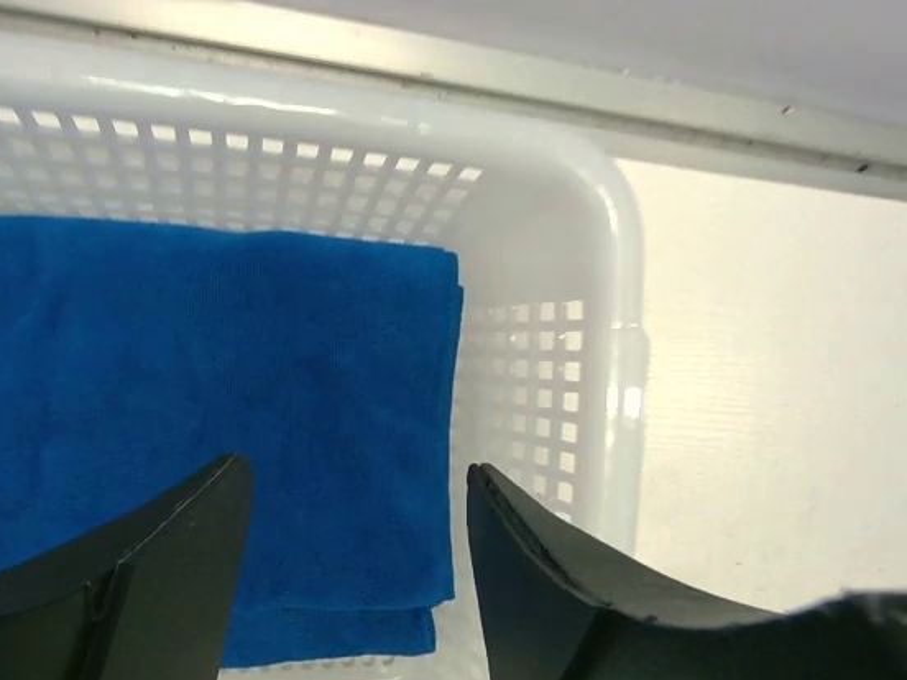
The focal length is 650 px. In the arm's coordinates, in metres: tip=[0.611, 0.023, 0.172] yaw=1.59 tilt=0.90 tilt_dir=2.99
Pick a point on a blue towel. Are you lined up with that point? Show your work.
Blue towel: at (55, 368)
Going straight down, the gripper lands at: (311, 444)
Gap right in the picture: about -0.090 m
Gap up in the picture: about 0.028 m
Picture right, in the arm's axes = (cos(yaw), sin(yaw)) = (cos(1.59), sin(1.59)) = (-0.019, 1.000)
Picture up, in the arm's axes = (-sin(yaw), cos(yaw)) = (-1.000, -0.019)
Move = gap right * picture right + gap up * picture up = -0.090 * (-0.019, 1.000) + 0.028 * (-1.000, -0.019) = (-0.026, -0.091) m
Target = tip + move = (0.611, 0.023) + (-0.026, -0.091) = (0.585, -0.068) m
Distance to move = sqrt((-0.026)^2 + (-0.091)^2) = 0.095 m
Lined up (within 0.02 m)? 0.095 >= 0.02, so no
